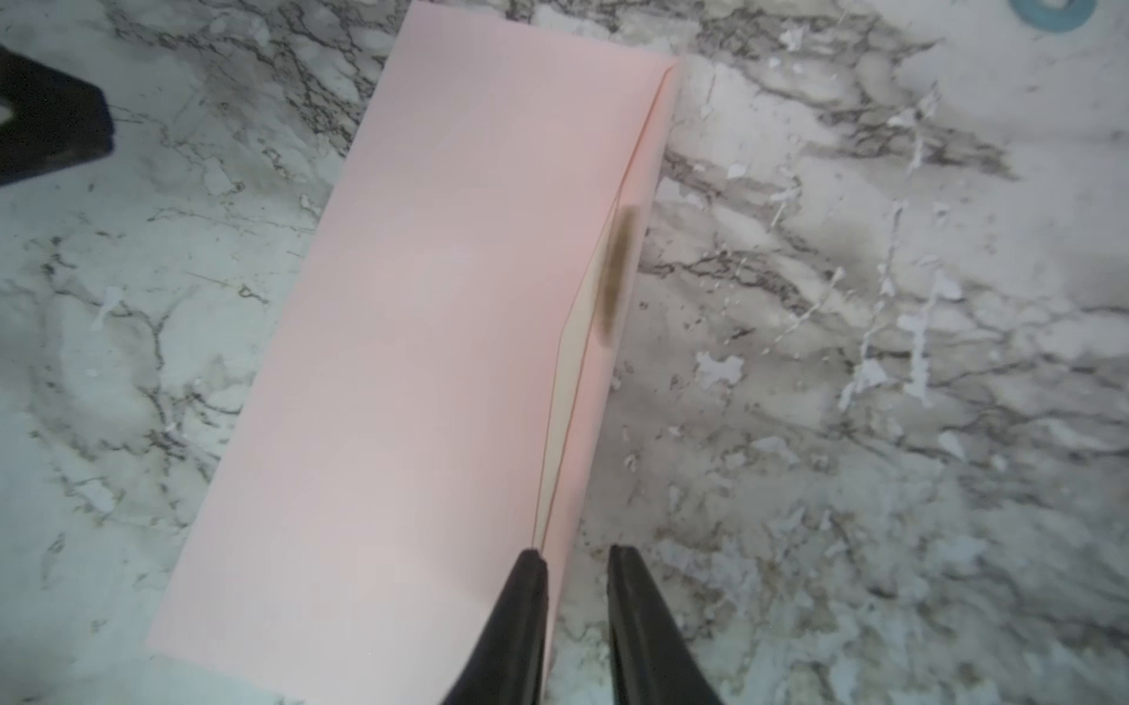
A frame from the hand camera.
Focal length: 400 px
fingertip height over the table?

20 millimeters

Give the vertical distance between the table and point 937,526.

0 millimeters

